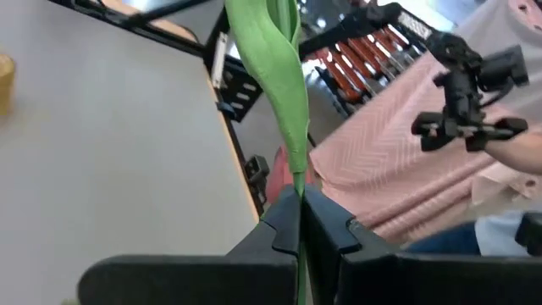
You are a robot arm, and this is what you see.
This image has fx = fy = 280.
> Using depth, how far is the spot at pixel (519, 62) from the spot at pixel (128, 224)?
67.8 centimetres.
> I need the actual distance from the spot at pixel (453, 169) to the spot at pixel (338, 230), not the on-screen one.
195.2 centimetres.
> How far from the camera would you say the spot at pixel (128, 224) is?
37.3 centimetres.
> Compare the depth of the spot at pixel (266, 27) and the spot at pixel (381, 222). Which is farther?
The spot at pixel (381, 222).
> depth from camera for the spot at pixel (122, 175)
41.6 centimetres.
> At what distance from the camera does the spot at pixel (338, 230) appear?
6.9 centimetres.
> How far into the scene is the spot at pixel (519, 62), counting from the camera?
46.7 centimetres.
